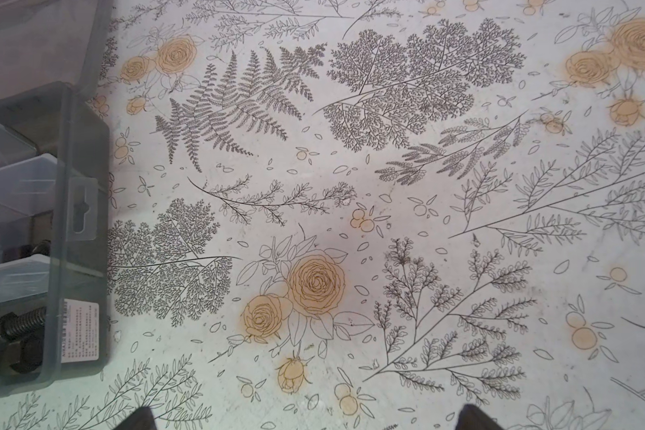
**Which side of the frame should the arm head for if it wants to avoid the floral table cover seen at (432, 180): right or left?**
left

**Does dragging the floral table cover seen at (432, 180) rightward take it away from the middle of the image?**
yes

